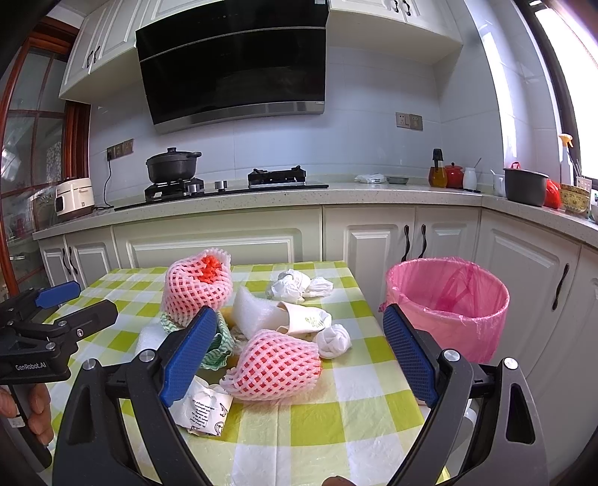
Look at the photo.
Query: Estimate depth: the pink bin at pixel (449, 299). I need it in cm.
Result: roughly 43.4 centimeters
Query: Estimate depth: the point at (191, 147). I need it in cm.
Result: roughly 109.0 centimeters
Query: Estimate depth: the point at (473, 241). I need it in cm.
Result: roughly 68.5 centimeters
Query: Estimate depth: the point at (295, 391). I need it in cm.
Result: roughly 20.9 centimeters
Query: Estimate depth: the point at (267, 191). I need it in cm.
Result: roughly 60.1 centimeters
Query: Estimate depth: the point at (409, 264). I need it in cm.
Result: roughly 43.7 centimeters
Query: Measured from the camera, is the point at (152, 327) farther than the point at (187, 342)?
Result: yes
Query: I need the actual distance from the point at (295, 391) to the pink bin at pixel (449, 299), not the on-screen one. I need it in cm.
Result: roughly 41.0 centimeters
